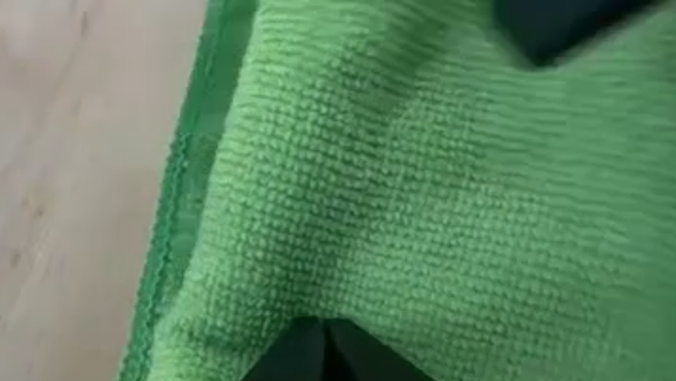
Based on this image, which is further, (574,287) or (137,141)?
(137,141)

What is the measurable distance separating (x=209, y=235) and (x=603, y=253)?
0.236ft

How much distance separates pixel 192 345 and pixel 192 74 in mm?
61

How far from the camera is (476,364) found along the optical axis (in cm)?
10.9

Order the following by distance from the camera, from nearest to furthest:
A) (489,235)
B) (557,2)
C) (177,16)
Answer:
(557,2), (489,235), (177,16)

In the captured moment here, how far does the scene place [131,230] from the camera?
126 millimetres

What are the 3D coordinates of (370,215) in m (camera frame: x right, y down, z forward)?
(0.006, 0.005, 0.114)

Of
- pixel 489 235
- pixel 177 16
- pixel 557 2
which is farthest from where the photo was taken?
pixel 177 16

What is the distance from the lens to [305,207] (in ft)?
0.362

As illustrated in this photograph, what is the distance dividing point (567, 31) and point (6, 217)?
0.112 meters

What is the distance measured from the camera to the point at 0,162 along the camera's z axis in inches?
5.06

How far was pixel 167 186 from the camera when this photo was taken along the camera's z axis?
12.9 centimetres

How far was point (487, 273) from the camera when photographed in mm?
112

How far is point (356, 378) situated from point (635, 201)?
0.071 m

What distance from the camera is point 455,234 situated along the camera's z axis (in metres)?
0.114

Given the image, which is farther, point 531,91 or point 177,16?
point 177,16

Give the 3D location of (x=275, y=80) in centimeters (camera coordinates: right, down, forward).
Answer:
(-1.2, -2.0, 11.5)

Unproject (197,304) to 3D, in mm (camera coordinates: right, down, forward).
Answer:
(-26, 21, 108)

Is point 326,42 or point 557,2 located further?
point 326,42

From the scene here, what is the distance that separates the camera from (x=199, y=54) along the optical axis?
13.7 centimetres

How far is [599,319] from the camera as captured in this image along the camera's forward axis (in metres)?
0.113

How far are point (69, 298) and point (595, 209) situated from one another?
4.11 inches
